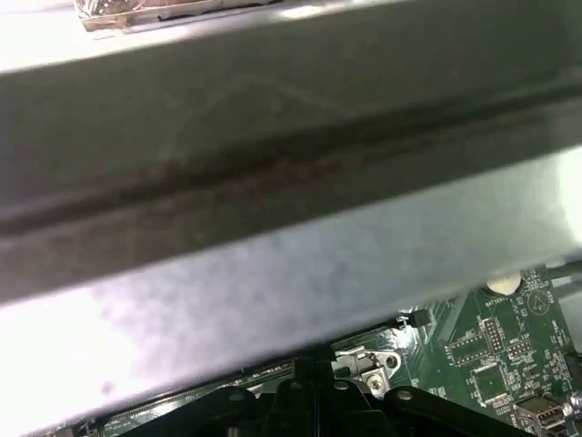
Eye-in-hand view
Looking through the camera, the spot at (45,34) is about 7.3 inches away.
The range from the camera to the spot at (408,359) is 6.8 inches.
The nearer to the camera, of the spot at (381,357) and the spot at (332,359), is the spot at (332,359).
The camera sees the spot at (394,379) at a depth of 6.7 inches.
Comparing the spot at (51,18) with the spot at (100,388), the nearer to the camera is the spot at (100,388).
